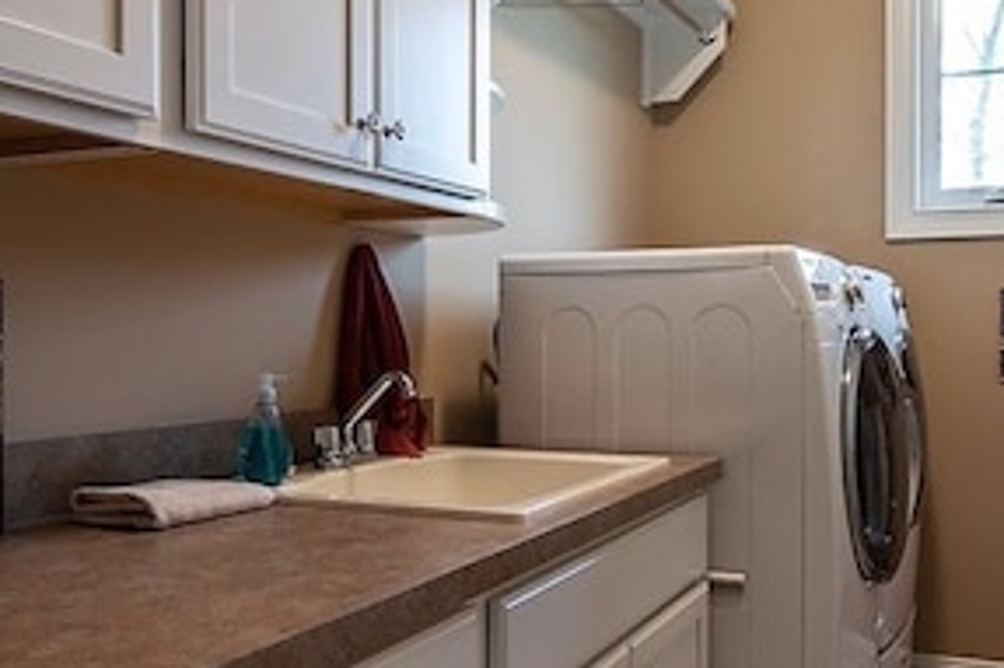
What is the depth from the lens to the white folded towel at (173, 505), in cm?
136.2
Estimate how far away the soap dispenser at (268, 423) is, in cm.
163.4
